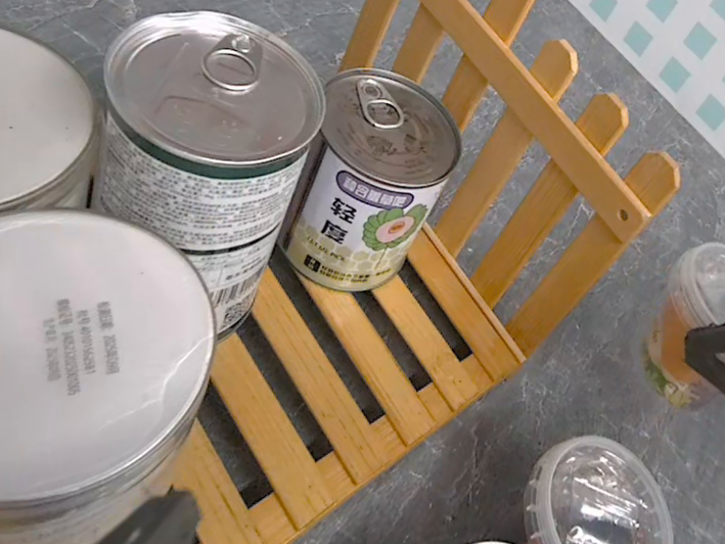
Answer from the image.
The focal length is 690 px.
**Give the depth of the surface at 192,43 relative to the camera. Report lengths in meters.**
roughly 0.273 meters

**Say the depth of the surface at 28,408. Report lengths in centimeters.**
roughly 20.5 centimeters

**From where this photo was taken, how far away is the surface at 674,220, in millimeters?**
roughly 542 millimeters

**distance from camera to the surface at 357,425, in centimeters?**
roughly 34.2 centimeters

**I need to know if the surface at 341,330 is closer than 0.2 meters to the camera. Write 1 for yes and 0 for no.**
0

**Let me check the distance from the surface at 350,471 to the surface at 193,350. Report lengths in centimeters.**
roughly 12.8 centimeters

